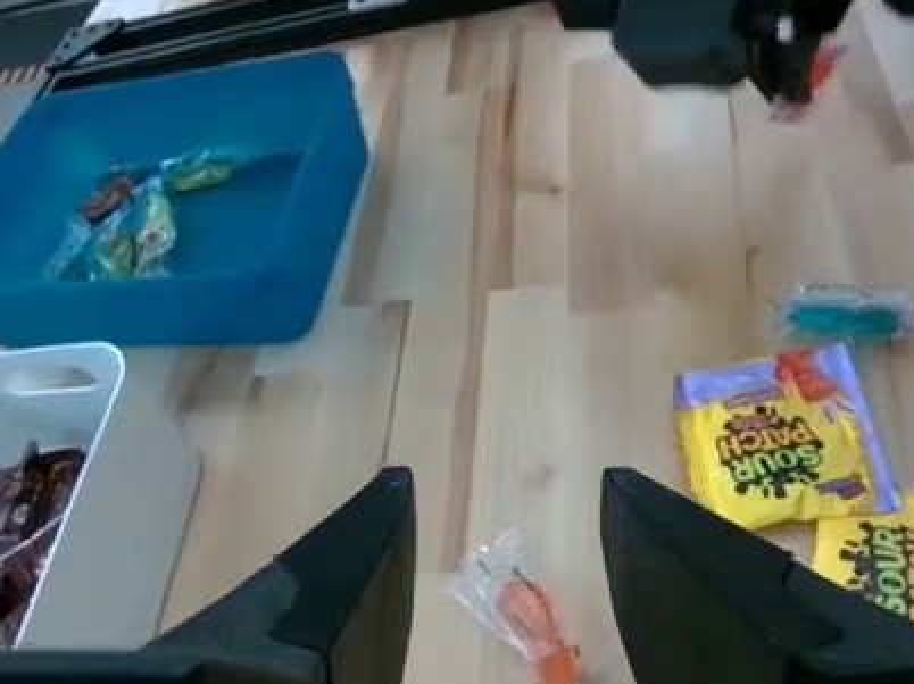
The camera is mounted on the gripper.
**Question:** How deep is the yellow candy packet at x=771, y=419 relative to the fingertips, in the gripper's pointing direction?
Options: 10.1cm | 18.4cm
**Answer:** 18.4cm

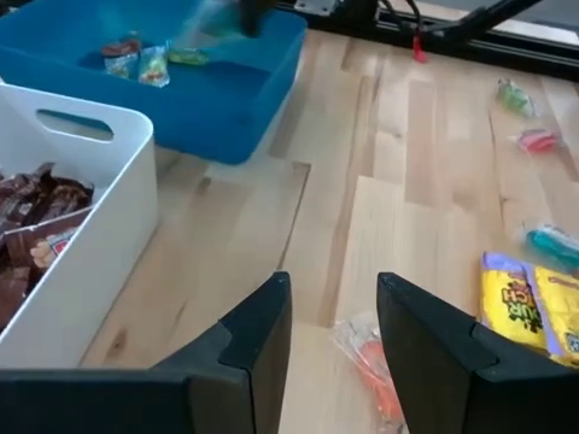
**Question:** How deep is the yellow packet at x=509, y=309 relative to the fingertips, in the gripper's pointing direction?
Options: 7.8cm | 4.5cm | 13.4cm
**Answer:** 13.4cm

